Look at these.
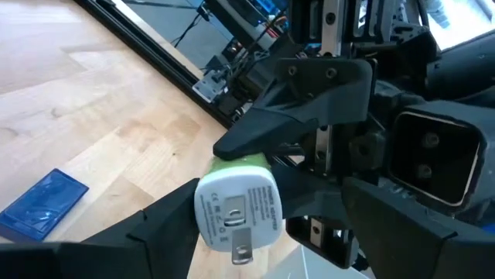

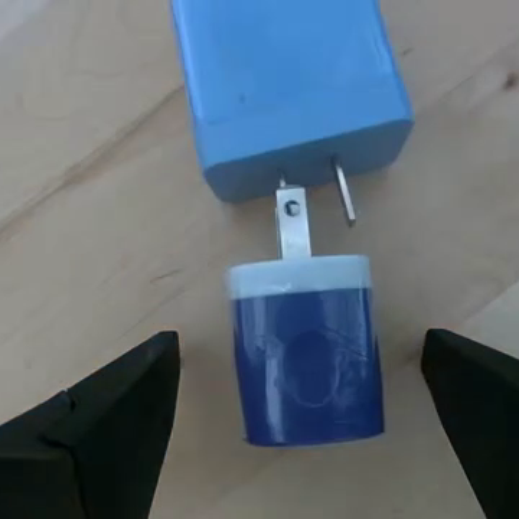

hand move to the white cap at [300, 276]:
2 mm to the left / 23 mm up / 15 mm back
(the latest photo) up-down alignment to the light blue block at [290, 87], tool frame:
57 mm up
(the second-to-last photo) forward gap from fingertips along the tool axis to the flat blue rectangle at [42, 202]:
77 mm
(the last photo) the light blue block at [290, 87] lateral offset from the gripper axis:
3 mm to the left
